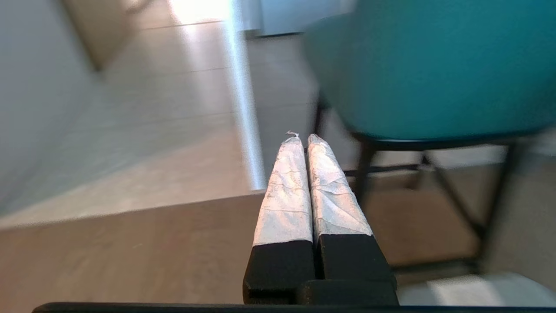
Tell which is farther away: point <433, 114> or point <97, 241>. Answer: Point <97, 241> is the farther one.
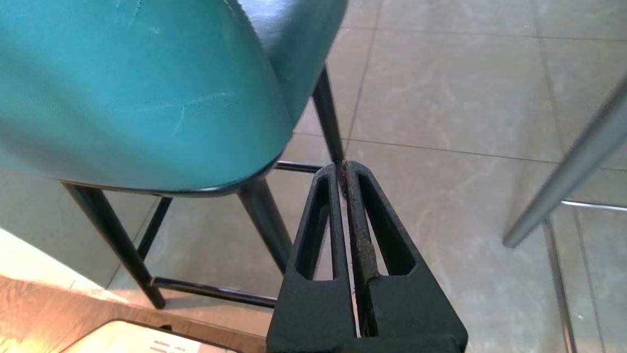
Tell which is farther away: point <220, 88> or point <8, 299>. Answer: Point <8, 299> is the farther one.
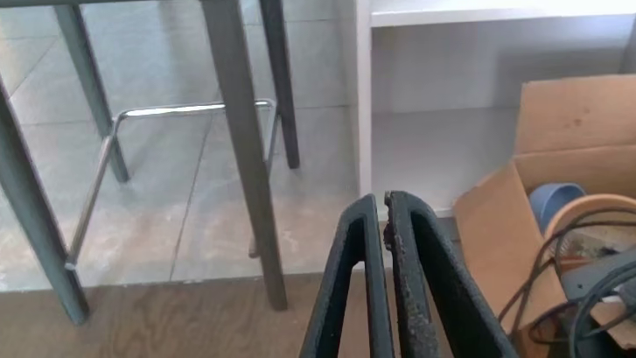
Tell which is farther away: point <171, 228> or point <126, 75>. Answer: Point <126, 75> is the farther one.
